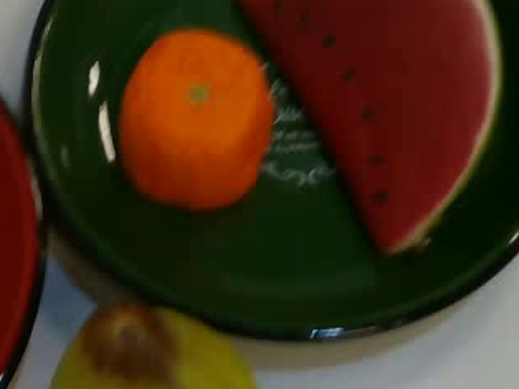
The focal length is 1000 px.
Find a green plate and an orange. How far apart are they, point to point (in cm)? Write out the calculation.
Green plate: at (283, 265), depth ≈ 41.4 cm
Orange: at (195, 123), depth ≈ 38.8 cm
Difference in the image plane ≈ 6.6 cm
Depth difference = 41.4 - 38.8 = 2.6 cm
Distance = √(difference in the image plane² + depth difference²) = √(6.6² + 2.6²) = 7.1 cm
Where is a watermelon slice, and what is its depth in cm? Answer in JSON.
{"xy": [379, 32], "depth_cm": 40.8}
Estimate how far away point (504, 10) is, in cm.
42.8
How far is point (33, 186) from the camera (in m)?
0.397
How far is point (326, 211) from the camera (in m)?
0.422
